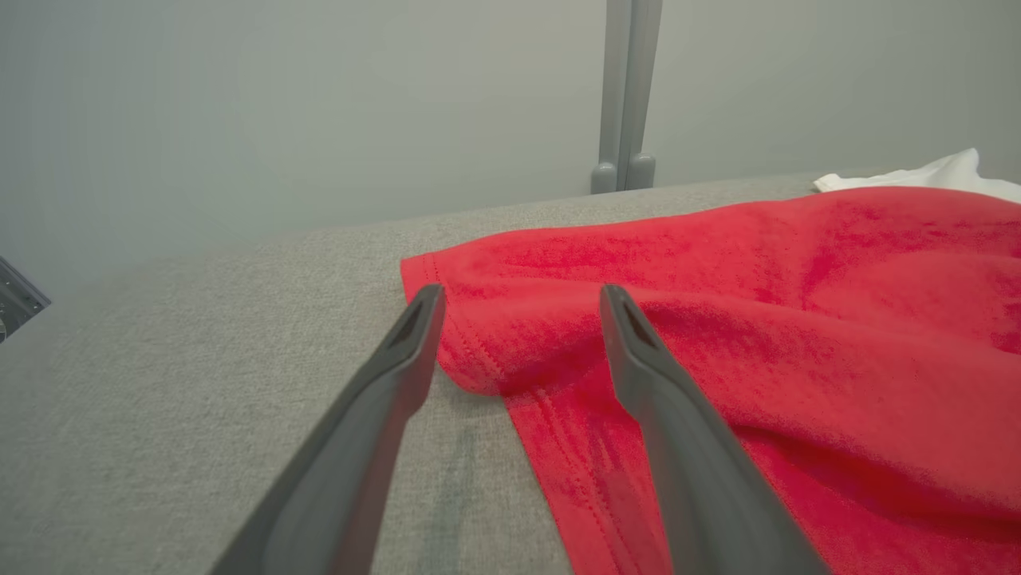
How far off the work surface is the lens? About 13.8 cm.
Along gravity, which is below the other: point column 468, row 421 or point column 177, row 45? Point column 468, row 421.
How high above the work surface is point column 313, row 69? About 5.5 cm.
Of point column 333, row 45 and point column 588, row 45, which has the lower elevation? Point column 588, row 45.
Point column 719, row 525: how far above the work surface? About 7.2 cm.
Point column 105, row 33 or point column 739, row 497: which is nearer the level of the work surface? Point column 739, row 497.
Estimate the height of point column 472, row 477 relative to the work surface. About 0.0 cm.
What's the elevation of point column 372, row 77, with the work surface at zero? About 3.7 cm.
